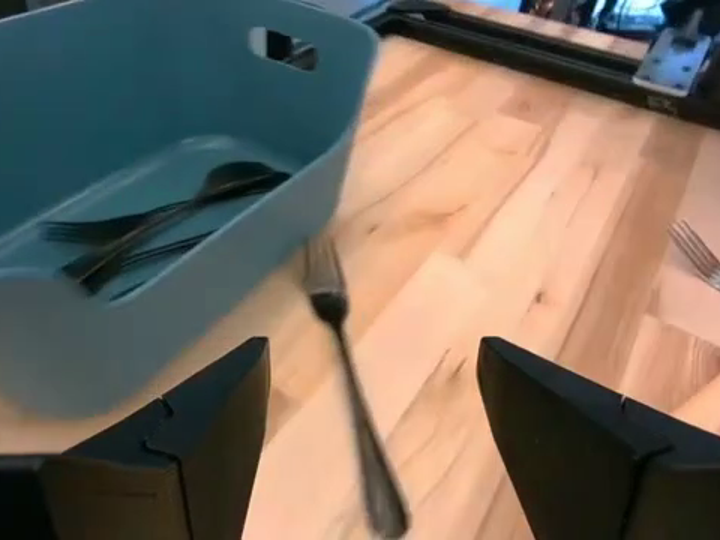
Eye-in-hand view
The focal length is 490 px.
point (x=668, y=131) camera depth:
47.5 centimeters
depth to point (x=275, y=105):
35.2 centimeters
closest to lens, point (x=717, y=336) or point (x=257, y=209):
point (x=257, y=209)
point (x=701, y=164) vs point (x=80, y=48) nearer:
point (x=80, y=48)
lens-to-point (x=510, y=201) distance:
37.8 centimeters
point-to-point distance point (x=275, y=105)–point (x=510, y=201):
19.1 centimeters
